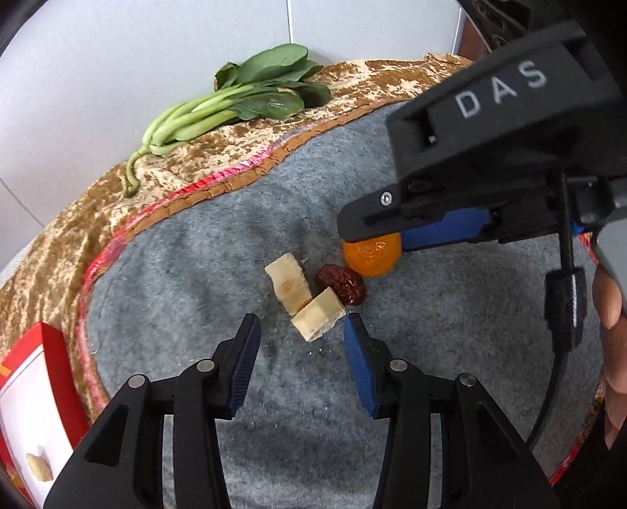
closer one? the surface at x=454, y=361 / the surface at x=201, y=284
surface at x=454, y=361
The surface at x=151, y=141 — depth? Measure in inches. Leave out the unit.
7.6
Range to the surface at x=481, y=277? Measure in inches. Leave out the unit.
4.9
